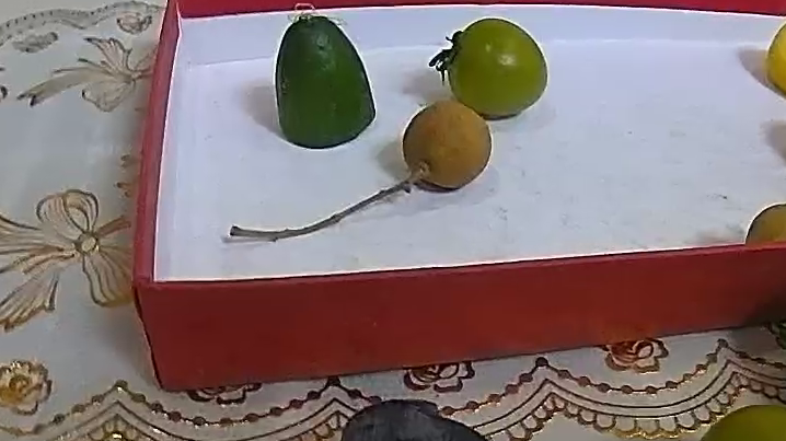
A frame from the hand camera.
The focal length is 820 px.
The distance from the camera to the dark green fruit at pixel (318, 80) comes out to 10 in.
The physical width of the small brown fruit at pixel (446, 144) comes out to 1 in.
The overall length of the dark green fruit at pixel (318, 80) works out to 2 in.
